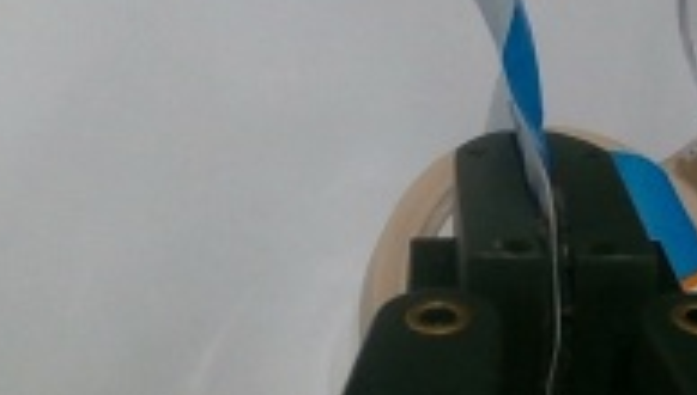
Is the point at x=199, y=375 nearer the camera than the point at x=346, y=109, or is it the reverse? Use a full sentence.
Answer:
Between the point at x=199, y=375 and the point at x=346, y=109, the one closer to the camera is the point at x=199, y=375.
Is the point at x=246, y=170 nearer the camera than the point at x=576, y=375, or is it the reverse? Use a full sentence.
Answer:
Between the point at x=246, y=170 and the point at x=576, y=375, the one closer to the camera is the point at x=576, y=375.
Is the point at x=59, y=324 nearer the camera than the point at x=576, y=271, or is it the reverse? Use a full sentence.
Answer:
Between the point at x=59, y=324 and the point at x=576, y=271, the one closer to the camera is the point at x=576, y=271.
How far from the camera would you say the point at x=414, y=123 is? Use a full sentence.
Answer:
In this image, the depth of the point at x=414, y=123 is roughly 26.9 centimetres.
